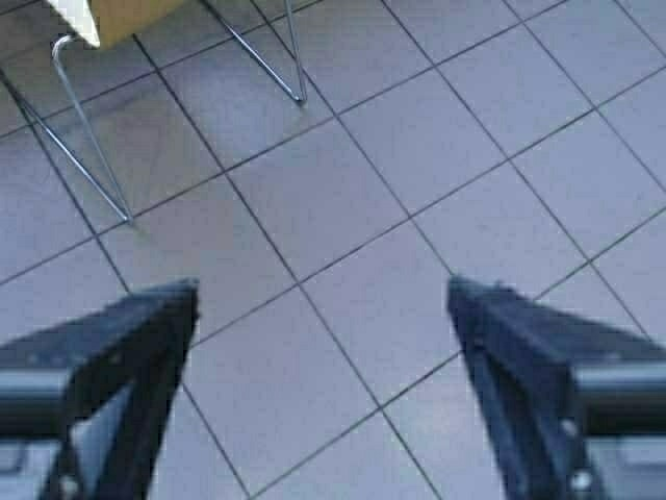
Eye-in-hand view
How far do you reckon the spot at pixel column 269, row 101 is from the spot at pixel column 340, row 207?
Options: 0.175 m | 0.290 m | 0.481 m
0.290 m
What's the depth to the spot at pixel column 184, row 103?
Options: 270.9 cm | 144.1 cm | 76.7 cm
144.1 cm
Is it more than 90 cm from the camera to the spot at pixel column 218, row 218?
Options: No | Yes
Yes
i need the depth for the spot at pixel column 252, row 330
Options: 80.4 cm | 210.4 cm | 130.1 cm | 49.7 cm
130.1 cm
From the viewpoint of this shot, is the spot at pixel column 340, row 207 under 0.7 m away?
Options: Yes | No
No
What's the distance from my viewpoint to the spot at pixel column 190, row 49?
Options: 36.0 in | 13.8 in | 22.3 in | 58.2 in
58.2 in
